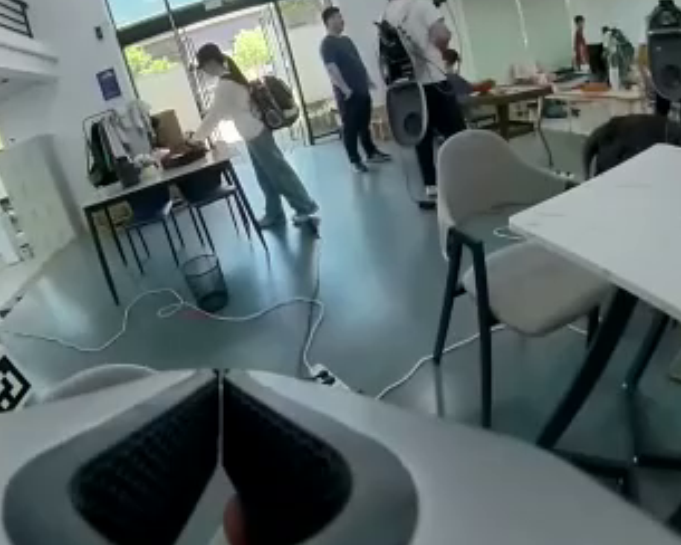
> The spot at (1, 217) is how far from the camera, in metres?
About 3.142 metres.
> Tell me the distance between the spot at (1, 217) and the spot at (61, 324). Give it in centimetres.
About 327.7 centimetres.
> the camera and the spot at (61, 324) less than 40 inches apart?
No.
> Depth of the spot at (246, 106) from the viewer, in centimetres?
About 216.4 centimetres.
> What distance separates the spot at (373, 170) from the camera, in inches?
About 138.8 inches.
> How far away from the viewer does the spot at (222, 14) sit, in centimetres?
About 384.4 centimetres.
